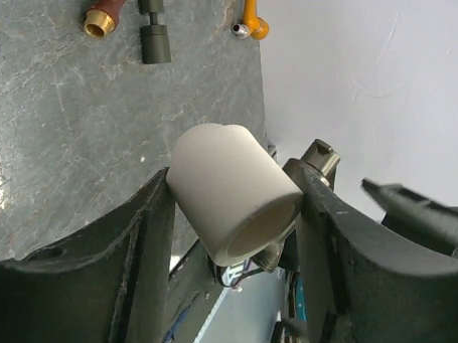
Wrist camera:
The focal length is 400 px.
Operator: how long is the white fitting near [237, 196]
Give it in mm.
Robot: Tip to tip, the white fitting near [237, 196] measures about 49mm.
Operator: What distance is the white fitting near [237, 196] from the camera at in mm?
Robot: Looking through the camera, the white fitting near [237, 196] is about 121mm away.
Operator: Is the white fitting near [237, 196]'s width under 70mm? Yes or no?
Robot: Yes
